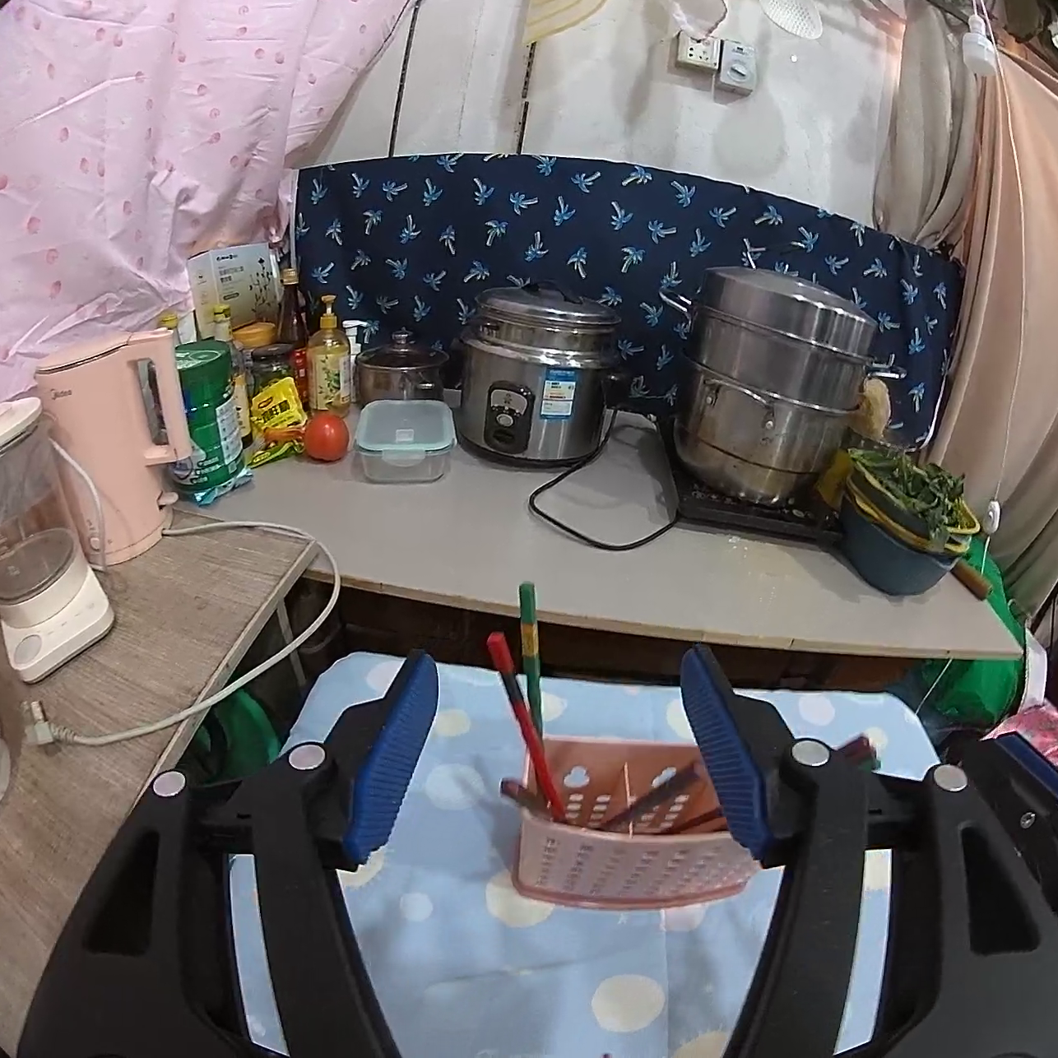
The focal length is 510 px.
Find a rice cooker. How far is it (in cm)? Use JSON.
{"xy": [535, 380], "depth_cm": 71.3}
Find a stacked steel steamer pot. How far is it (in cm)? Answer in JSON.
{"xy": [774, 384], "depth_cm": 60.9}
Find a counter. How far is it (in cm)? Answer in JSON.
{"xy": [663, 565], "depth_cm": 63.3}
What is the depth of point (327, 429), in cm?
72.0
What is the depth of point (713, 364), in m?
0.658
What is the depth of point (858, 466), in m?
0.660
